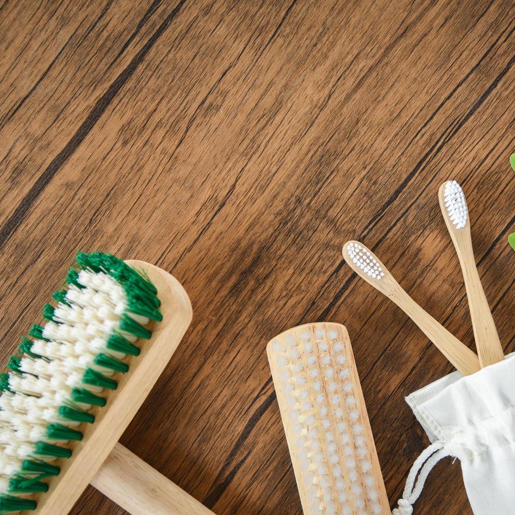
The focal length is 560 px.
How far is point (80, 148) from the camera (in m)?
0.32
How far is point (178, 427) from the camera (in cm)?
32.0
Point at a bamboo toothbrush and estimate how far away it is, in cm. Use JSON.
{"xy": [470, 273], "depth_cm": 31.3}
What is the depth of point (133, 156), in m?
0.32
